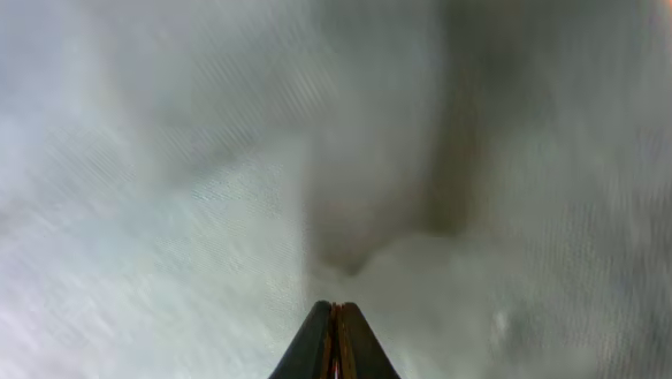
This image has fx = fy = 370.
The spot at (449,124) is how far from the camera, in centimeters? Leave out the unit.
8.6
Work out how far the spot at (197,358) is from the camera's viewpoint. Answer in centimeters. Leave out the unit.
14.4
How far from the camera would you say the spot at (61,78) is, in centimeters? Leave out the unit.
10.4
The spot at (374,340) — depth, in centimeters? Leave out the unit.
7.1
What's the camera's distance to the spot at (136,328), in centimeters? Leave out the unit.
14.5
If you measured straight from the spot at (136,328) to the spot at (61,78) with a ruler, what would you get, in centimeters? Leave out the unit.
9.5
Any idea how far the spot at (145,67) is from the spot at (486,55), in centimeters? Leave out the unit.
8.4
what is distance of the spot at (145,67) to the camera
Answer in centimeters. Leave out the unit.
9.7
